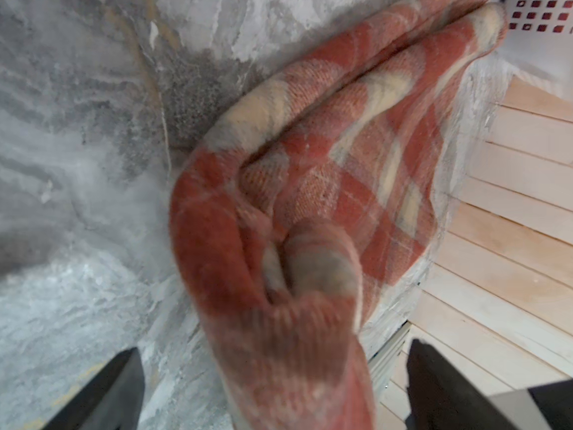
Is the cloth at (x=338, y=166) to the right or left of the gripper in the image?
=> right
Will moving the gripper forward by 3 inches undershoot the cloth at (x=338, y=166) at the fingertips?
=> Yes.
